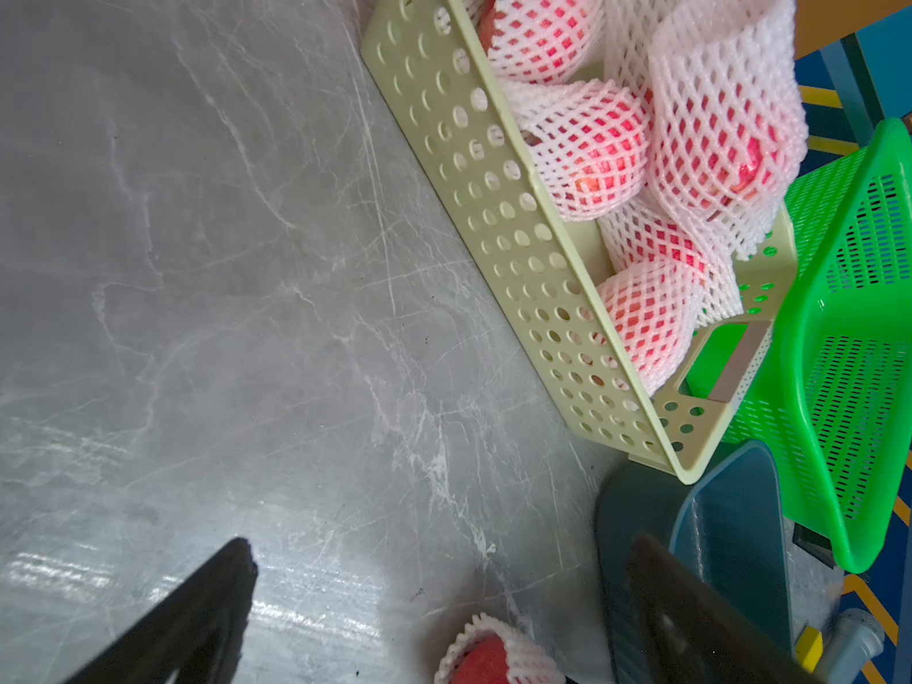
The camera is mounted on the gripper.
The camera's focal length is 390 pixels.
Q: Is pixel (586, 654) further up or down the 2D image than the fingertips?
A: down
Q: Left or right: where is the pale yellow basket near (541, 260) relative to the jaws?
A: right
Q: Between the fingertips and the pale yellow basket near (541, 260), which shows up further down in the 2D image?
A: the fingertips
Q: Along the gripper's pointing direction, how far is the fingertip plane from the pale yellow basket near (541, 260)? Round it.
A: 5 inches
